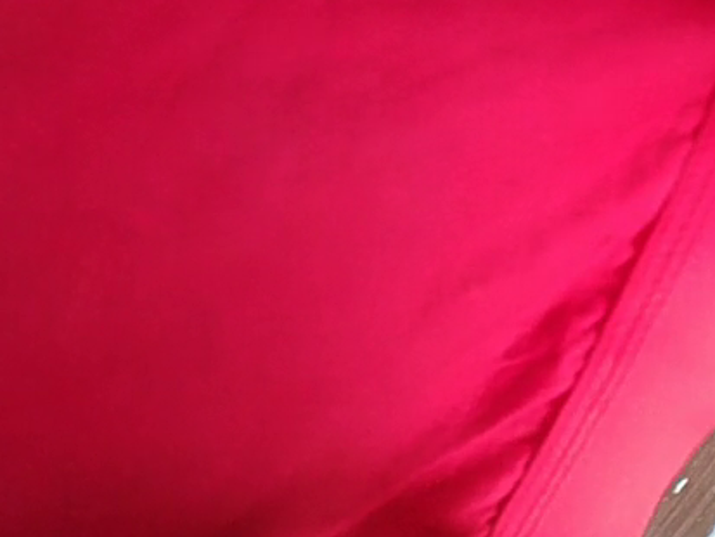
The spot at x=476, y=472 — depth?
around 9.4cm
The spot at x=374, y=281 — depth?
around 7.7cm
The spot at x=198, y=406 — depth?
around 7.0cm
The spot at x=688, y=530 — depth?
around 18.7cm
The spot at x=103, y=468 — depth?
around 6.6cm
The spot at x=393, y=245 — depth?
around 7.6cm
